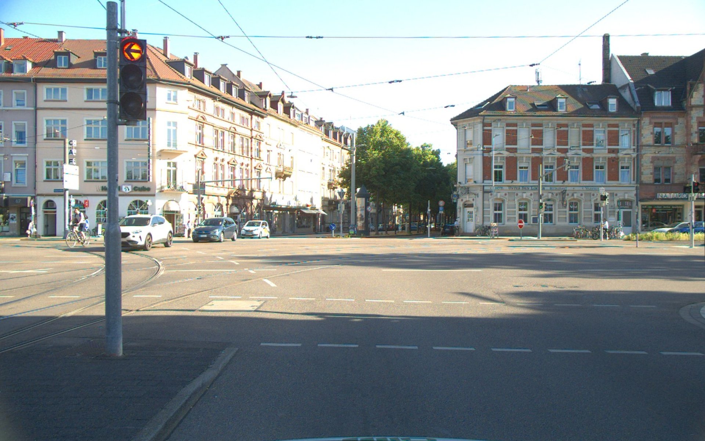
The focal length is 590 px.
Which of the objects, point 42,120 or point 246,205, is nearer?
point 42,120

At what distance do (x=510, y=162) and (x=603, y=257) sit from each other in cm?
3642

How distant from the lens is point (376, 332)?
779 centimetres

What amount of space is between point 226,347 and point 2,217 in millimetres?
60533

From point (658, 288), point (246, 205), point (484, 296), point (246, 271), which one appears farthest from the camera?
point (246, 205)

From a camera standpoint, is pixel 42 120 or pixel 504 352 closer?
pixel 504 352

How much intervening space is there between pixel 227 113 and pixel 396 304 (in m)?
60.6

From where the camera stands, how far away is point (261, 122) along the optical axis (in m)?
75.6

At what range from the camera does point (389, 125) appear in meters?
71.1

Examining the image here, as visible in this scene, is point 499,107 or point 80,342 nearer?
point 80,342

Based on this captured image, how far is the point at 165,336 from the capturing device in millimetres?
7135

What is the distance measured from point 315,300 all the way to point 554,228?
5145 centimetres

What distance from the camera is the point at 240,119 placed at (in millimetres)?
70718

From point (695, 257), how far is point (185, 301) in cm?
2003

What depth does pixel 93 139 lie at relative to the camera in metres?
57.2

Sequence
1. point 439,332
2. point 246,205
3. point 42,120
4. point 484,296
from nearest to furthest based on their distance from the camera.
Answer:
point 439,332 < point 484,296 < point 42,120 < point 246,205

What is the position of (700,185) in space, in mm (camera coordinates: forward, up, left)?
(56839, 2847, -32752)

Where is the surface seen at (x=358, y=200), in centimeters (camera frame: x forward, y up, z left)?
(6528, 175, -7)

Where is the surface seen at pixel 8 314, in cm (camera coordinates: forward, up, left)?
(868, -136, 512)

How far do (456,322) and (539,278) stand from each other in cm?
710

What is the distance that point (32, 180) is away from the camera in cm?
5694

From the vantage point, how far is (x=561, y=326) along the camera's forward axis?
8592 millimetres

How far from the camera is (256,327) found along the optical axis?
798 cm
